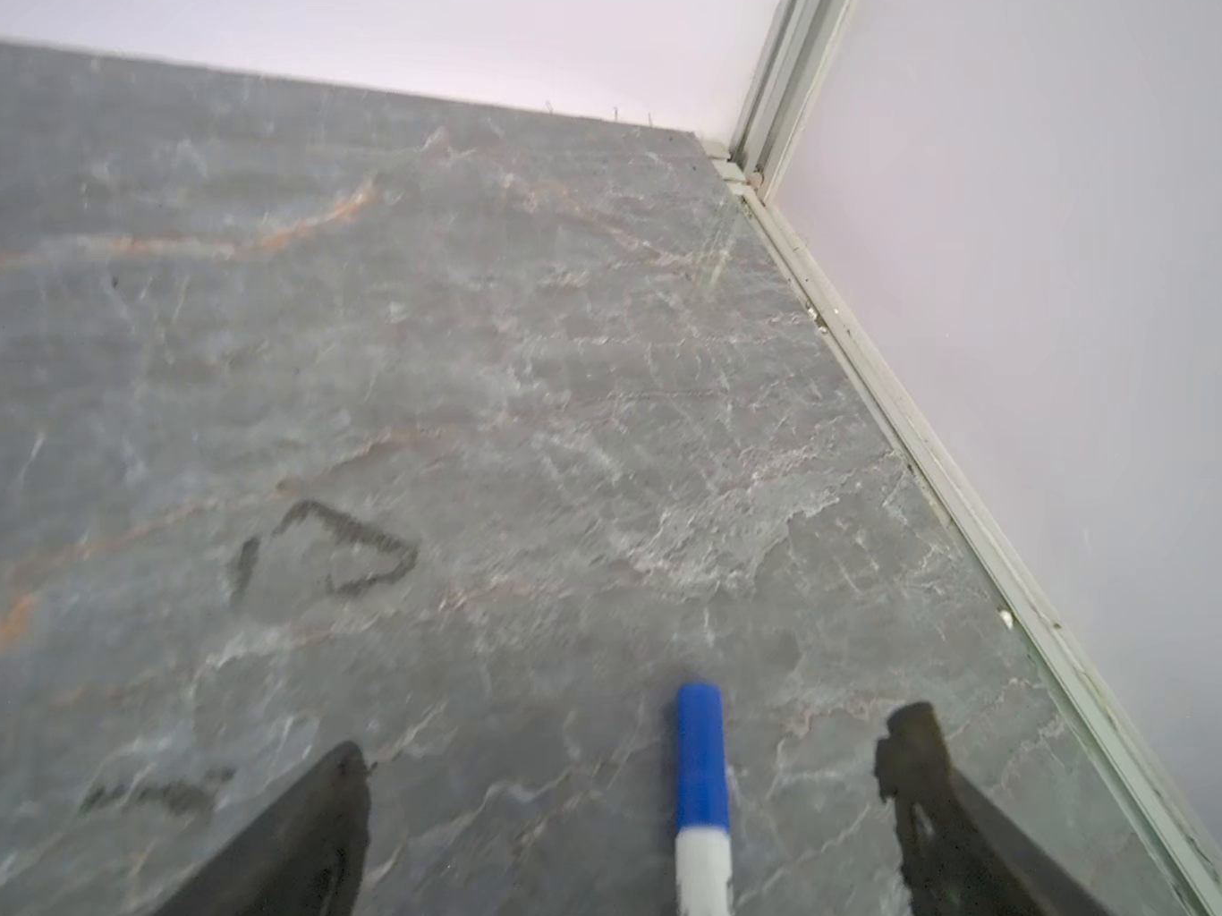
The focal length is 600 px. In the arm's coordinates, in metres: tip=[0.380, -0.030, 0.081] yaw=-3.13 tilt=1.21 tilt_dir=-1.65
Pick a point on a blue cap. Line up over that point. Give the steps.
Blue cap: at (701, 772)
Going straight down, the gripper lands at: (554, 860)
Offset right in the picture ≈ 0.035 m
Offset up in the picture ≈ 0.018 m
Picture right, in the arm's axes = (cos(yaw), sin(yaw)) = (cos(-3.13), sin(-3.13)) = (-1.000, -0.012)
Picture up, in the arm's axes = (-sin(yaw), cos(yaw)) = (0.012, -1.000)
Move = offset right × picture right + offset up × picture up = 0.035 × (-1.000, -0.012) + 0.018 × (0.012, -1.000) = (-0.035, -0.018) m
New position = tip + move = (0.380, -0.030) + (-0.035, -0.018) = (0.345, -0.048) m
Distance to move = √((-0.035)² + (-0.018)²) = 0.039 m
Lined up before the move (within 0.02 m)? 0.039 ≥ 0.02, so no
